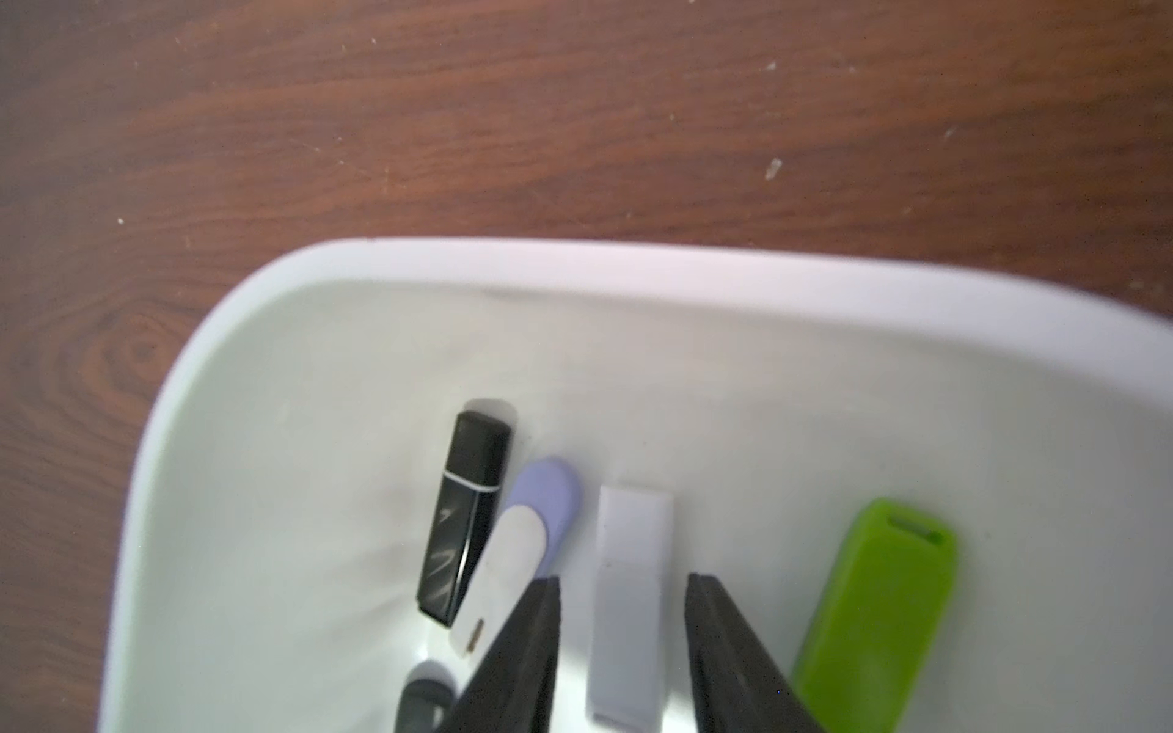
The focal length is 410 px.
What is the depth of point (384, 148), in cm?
15.5
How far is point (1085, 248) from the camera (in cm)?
8.8
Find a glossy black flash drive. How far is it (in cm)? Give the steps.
Pixel: (470, 487)
Edge pixels: (435, 513), (490, 526)
Size in the image = √((490 − 435)² + (526 − 513)²) = 57 px
Actual size ≈ 1.7 cm
Distance from the camera = focal length × actual size ÷ size in the image = 410 × 1.7 ÷ 57 = 12.2 cm
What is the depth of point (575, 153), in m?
0.128
